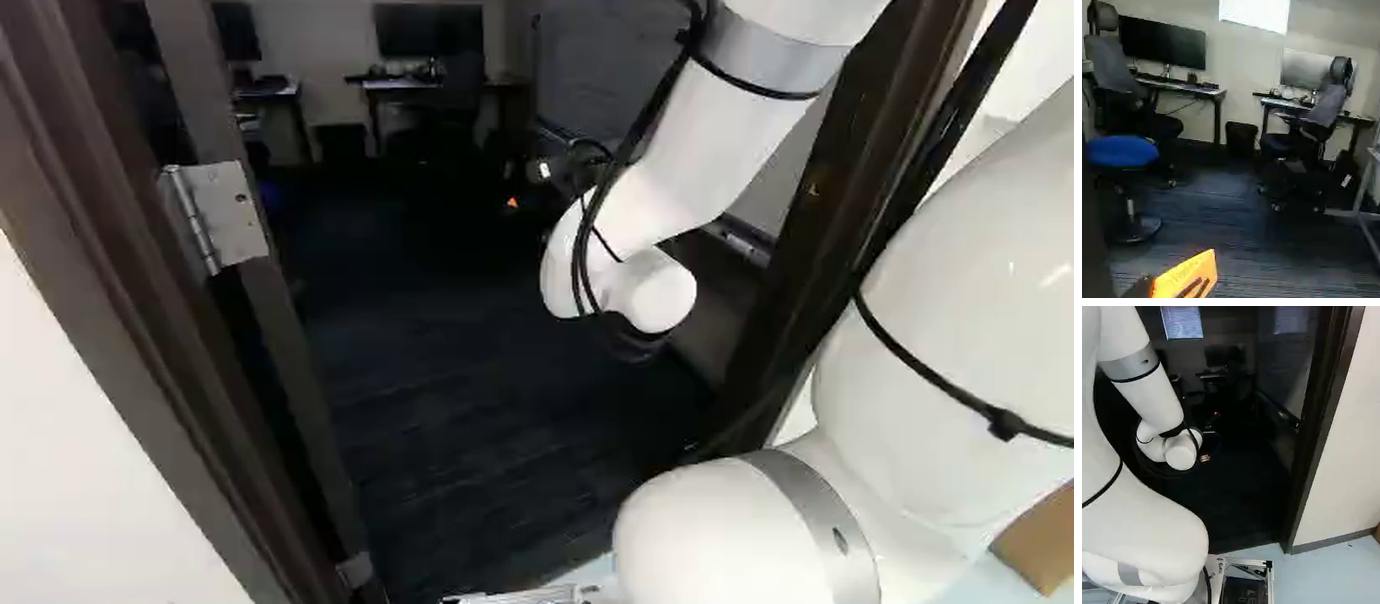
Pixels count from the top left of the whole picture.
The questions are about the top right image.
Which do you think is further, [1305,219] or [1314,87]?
[1314,87]

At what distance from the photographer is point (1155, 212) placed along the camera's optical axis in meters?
1.966

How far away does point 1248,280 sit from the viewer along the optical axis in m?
1.321

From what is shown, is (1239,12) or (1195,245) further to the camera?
(1239,12)

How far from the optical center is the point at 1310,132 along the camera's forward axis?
6.760 ft

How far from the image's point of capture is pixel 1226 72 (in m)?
3.196

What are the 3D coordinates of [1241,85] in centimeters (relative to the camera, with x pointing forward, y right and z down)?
(319.9, 14.8, -73.0)

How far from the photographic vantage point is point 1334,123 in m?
1.949

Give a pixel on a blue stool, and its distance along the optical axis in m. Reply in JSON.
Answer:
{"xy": [1123, 153], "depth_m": 1.488}

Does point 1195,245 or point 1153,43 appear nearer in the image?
point 1195,245

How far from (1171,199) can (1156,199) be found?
0.337 feet

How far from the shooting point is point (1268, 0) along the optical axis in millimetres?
2924

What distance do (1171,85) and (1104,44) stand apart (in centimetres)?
67.6

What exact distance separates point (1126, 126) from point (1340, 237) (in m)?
1.799

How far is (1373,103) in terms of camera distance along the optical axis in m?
2.685

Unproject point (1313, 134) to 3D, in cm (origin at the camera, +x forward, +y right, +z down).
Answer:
(201.4, 66.6, -13.3)

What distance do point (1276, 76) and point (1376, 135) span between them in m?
1.660

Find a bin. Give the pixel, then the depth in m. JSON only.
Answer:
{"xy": [1240, 138], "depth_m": 3.118}

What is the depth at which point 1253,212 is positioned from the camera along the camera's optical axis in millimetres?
2011
